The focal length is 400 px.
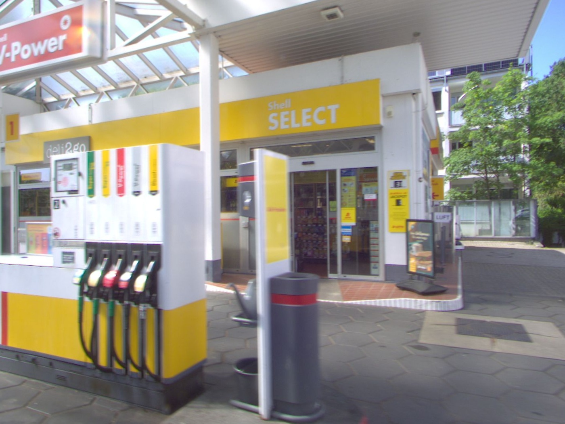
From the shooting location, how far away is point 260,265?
8.58 meters

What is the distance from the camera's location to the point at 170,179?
2.91 metres

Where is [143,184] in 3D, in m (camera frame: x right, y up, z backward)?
(-1.06, 0.20, -2.99)

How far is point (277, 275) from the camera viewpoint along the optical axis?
8.38m

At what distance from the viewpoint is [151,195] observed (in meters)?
2.96

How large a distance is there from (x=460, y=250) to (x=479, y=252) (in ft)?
2.06

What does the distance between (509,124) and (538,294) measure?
46.4 ft

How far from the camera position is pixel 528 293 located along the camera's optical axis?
289 inches

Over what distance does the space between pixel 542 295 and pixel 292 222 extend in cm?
644

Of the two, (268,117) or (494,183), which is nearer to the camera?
(268,117)

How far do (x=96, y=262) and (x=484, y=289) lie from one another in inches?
278

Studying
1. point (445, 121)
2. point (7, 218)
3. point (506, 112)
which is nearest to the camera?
point (7, 218)

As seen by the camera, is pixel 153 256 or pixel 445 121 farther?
pixel 445 121

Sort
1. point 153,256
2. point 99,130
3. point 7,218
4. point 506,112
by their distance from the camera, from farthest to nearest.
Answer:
point 506,112 → point 99,130 → point 7,218 → point 153,256

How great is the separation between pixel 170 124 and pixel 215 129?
1.81 metres

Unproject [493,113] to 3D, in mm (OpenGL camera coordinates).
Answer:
(10366, 4672, -19832)

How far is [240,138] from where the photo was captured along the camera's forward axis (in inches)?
332

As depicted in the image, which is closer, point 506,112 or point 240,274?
point 240,274

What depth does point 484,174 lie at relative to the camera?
68.5ft

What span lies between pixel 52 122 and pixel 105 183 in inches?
381

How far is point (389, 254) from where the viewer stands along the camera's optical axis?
7512 millimetres

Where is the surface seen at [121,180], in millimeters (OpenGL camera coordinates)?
(-1271, 240, -3084)

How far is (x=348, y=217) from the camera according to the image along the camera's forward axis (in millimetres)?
7828
